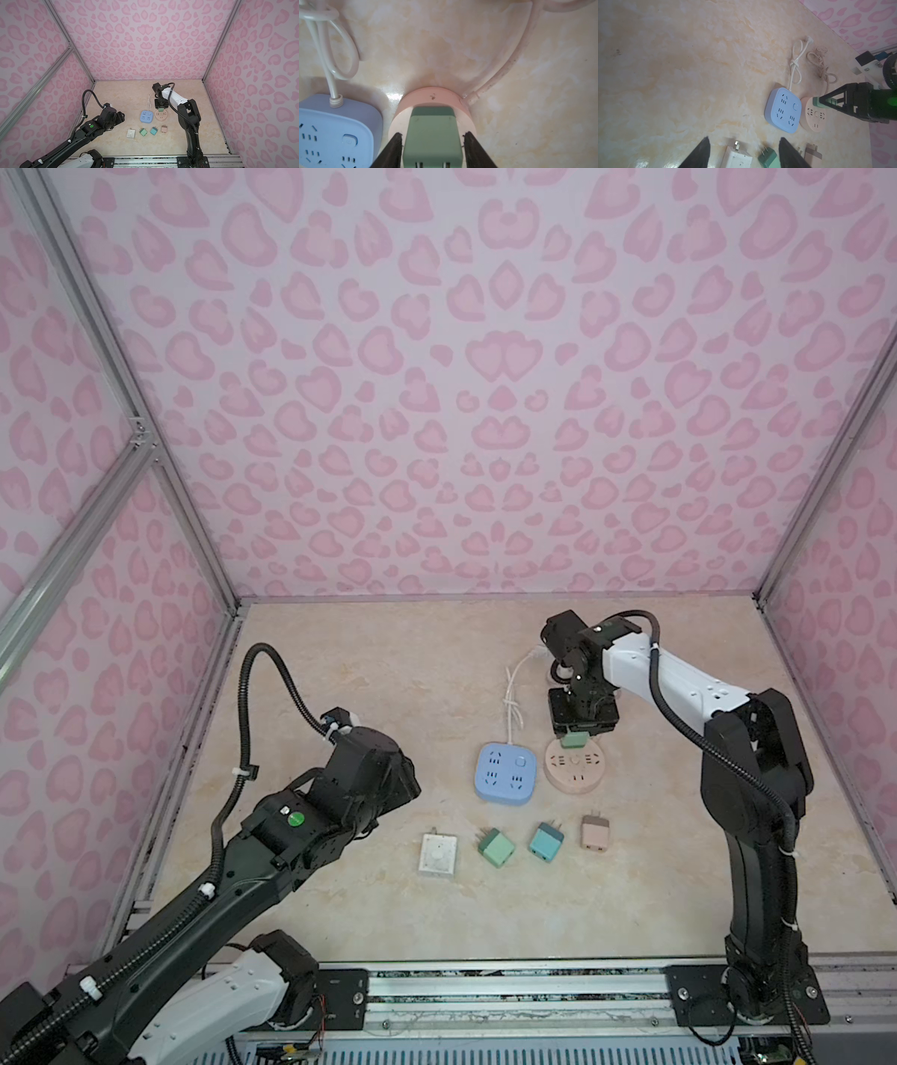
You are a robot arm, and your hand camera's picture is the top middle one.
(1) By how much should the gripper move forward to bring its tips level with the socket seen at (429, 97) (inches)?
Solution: Roughly 1.4 inches.
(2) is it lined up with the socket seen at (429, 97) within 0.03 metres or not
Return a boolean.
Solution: True
